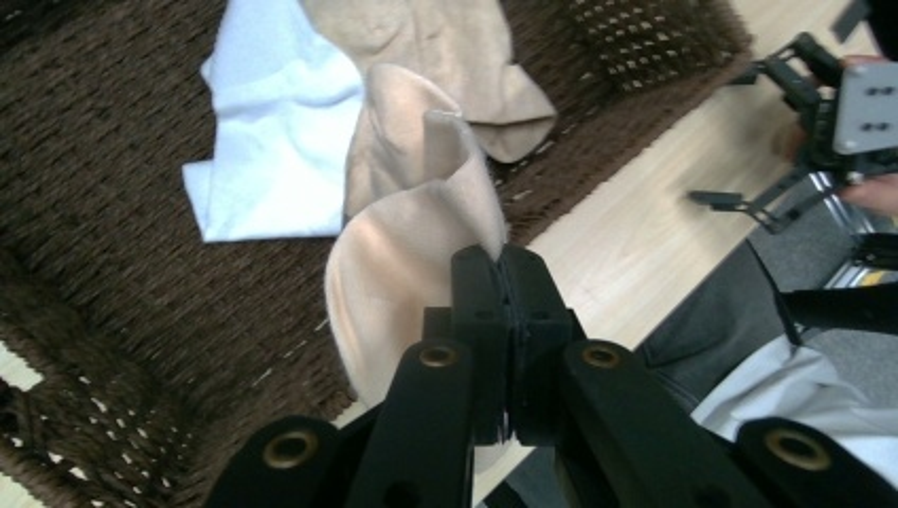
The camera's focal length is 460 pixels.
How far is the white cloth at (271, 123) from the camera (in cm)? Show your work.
Real size ≈ 7.9 cm
Edges: (216, 115), (350, 136)
Size in the image = √((350 − 216)² + (136 − 115)²) = 136 px
Distance from the camera = focal length × real size / size in the image = 460 × 7.9 / 136 = 26.7 cm
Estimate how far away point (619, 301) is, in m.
0.376
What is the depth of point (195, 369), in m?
0.288
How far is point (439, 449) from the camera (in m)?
0.054
